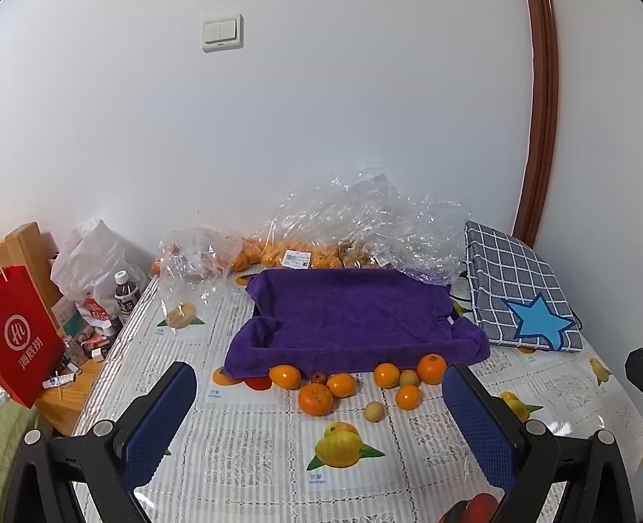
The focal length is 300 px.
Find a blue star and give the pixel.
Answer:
(541,321)

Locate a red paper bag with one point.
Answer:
(13,331)

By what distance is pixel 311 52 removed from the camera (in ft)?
1.698

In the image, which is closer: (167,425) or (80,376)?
(167,425)

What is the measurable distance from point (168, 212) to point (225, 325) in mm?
371

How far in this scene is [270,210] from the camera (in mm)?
683

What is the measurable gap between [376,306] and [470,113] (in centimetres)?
53.0

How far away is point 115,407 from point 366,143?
2.257ft

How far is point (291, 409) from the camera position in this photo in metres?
0.332

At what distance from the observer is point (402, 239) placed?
0.594 meters

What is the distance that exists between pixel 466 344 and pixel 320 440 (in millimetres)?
248

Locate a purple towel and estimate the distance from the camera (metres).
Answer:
(349, 317), 0.485 metres

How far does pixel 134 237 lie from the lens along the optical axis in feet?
2.220

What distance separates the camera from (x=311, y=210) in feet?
2.097

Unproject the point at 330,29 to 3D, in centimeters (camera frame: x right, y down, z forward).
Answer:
(2.0, -50.3, 49.2)

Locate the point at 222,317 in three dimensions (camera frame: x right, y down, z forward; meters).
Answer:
(-0.170, 0.095, 0.482)

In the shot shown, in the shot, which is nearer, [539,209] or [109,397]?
[109,397]

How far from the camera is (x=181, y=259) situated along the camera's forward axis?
1.723 feet

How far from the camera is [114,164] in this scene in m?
0.579

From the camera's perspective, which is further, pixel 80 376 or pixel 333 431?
pixel 80 376
